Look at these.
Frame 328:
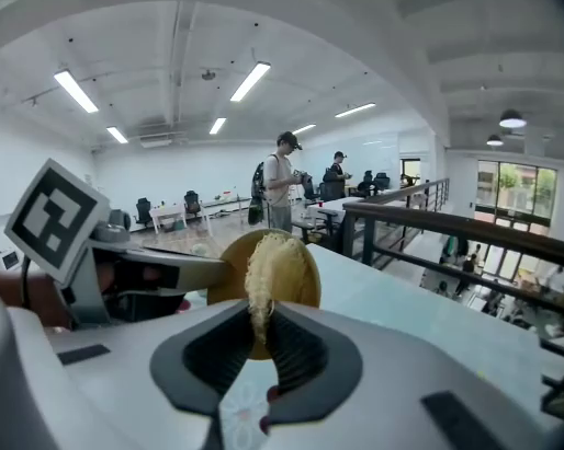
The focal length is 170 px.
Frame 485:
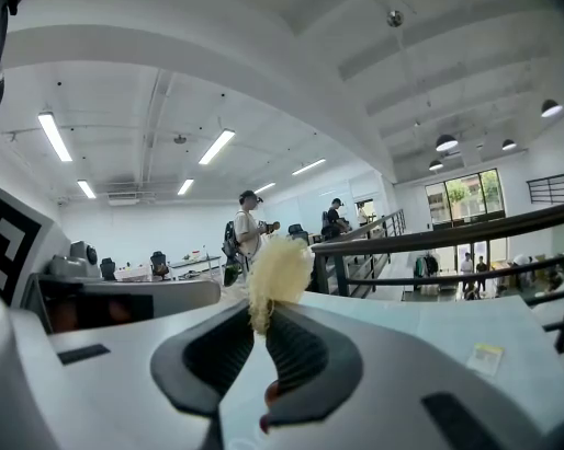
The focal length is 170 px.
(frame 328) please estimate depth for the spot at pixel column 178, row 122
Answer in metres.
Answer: ~4.05 m
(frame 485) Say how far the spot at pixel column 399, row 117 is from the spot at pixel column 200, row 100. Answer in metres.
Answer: ~4.69 m
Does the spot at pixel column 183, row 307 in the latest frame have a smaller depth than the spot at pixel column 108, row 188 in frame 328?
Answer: yes
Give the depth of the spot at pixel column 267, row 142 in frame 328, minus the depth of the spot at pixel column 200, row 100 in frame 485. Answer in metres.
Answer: 3.66 m
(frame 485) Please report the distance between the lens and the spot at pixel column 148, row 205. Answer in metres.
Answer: ~4.47 m
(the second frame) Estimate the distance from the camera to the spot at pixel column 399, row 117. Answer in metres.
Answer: ~3.46 m
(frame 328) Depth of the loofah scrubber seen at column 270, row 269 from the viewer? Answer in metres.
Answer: ~0.12 m
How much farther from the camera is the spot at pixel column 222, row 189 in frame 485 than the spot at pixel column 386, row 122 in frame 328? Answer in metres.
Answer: 2.37 m
